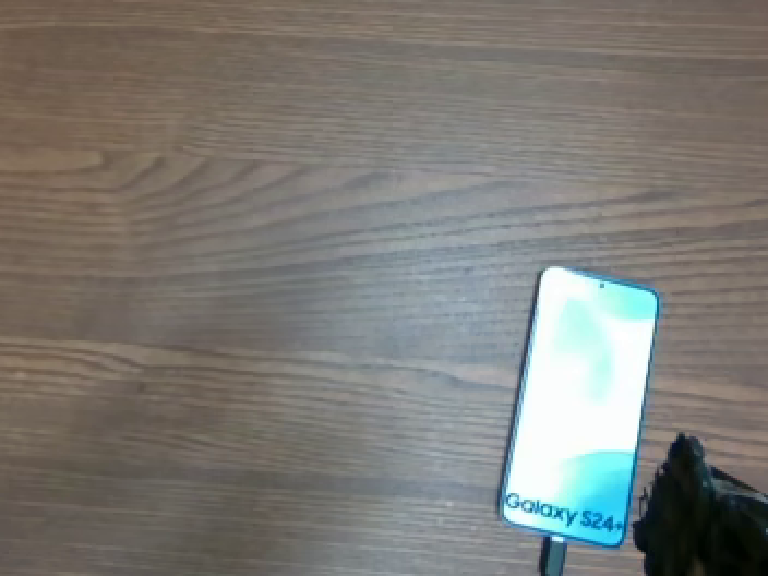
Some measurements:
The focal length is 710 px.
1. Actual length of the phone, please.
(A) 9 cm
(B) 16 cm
(B)
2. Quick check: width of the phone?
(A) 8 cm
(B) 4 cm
(A)
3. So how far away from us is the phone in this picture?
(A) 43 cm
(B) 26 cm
(A)
